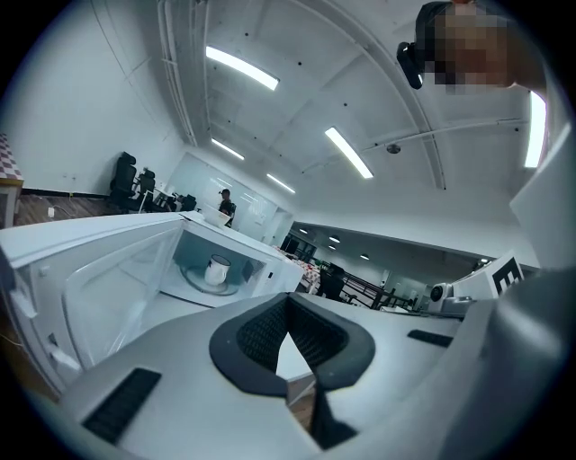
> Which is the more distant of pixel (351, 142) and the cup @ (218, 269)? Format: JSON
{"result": "pixel (351, 142)"}
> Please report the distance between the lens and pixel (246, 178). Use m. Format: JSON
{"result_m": 5.1}
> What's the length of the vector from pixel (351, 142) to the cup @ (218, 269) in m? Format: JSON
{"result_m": 3.4}
